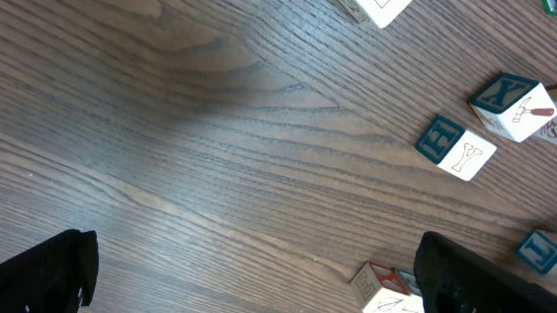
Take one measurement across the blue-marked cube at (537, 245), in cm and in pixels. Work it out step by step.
Physical size ~ 3.7 cm
Edge pixels: (537, 230), (537, 271)
Apparent size = 271 - 230 = 41 px
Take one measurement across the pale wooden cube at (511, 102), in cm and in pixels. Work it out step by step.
Physical size ~ 4.3 cm
Edge pixels: (494, 79), (534, 132)
Apparent size = sqrt((534 - 494)**2 + (132 - 79)**2) = 66 px
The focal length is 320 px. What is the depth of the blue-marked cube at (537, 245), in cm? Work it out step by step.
Depth = focal length * physical size / apparent size = 320 * 3.7 / 41 = 28.9 cm
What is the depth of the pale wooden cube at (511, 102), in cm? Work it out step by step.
Depth = focal length * physical size / apparent size = 320 * 4.3 / 66 = 20.8 cm
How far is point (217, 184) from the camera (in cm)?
23.8
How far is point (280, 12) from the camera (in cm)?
19.4
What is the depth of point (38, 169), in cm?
21.9
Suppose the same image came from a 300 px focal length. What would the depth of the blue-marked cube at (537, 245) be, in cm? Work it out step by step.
Depth = focal length * physical size / apparent size = 300 * 3.7 / 41 = 27.1 cm
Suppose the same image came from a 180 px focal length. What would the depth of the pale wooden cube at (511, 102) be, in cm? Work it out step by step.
Depth = focal length * physical size / apparent size = 180 * 4.3 / 66 = 11.7 cm
